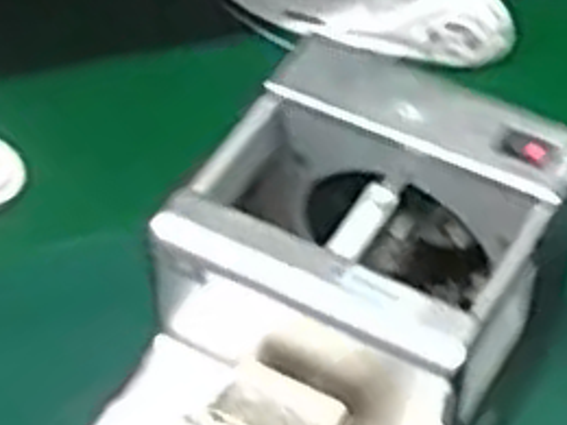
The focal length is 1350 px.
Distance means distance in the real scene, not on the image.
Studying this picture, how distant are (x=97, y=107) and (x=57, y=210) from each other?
77 millimetres

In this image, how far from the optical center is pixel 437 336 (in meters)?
0.459

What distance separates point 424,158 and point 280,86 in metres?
0.063

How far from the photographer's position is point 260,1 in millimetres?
794

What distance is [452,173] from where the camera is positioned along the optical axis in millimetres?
521

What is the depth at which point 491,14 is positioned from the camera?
2.400ft

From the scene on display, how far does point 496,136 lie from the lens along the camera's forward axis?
514mm

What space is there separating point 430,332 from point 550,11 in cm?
37.0

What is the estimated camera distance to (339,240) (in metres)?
0.501

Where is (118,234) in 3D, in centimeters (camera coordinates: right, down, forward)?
(-8.1, 1.1, 66.5)

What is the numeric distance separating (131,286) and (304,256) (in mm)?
173

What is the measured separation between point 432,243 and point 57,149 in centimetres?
26.0

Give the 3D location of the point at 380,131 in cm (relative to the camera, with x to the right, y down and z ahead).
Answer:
(3.8, -3.1, 53.0)

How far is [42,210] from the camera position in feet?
2.281

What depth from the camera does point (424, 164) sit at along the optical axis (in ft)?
1.713

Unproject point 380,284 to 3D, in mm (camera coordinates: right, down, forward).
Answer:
(34, 25, 475)

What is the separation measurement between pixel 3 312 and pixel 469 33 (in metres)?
0.289

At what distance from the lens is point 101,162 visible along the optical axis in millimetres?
713
